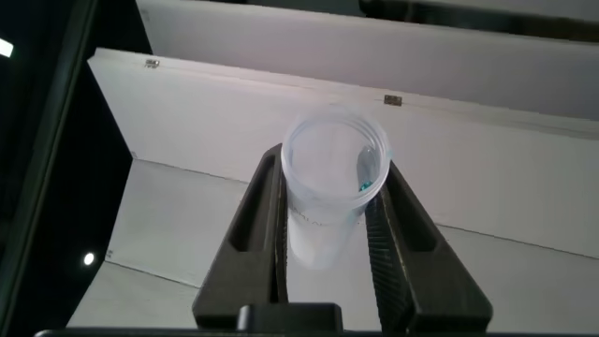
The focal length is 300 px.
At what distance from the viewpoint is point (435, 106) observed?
75.3cm

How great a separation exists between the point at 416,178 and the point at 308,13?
606 millimetres

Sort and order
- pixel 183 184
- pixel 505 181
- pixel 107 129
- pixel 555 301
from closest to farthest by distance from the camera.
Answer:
pixel 505 181 < pixel 555 301 < pixel 183 184 < pixel 107 129

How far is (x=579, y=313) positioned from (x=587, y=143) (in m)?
0.549

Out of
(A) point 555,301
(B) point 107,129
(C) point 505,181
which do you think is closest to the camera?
(C) point 505,181

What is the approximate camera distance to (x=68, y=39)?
1.877 meters

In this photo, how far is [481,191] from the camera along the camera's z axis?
0.866 meters

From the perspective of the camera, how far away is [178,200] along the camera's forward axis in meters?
1.212

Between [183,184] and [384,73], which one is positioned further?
[183,184]

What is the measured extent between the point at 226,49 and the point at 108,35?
144.0 centimetres

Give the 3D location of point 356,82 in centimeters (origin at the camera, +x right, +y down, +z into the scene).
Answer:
(20.9, -28.4, 101.3)

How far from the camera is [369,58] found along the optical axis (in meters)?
0.957

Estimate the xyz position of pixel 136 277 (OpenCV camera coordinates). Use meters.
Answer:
(-0.596, 0.416, 1.135)

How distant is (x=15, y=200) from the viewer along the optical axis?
1.613 metres

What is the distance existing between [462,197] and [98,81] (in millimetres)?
1229

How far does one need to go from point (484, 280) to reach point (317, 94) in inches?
30.52

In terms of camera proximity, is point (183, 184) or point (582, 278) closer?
point (582, 278)

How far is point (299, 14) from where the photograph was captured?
0.943 m

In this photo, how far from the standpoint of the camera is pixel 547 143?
0.715m

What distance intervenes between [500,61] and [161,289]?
4.421ft

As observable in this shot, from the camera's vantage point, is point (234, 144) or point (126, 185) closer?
point (234, 144)

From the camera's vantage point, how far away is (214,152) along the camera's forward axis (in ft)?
3.619

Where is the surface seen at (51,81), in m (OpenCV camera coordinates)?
(-1.522, -0.538, 1.882)
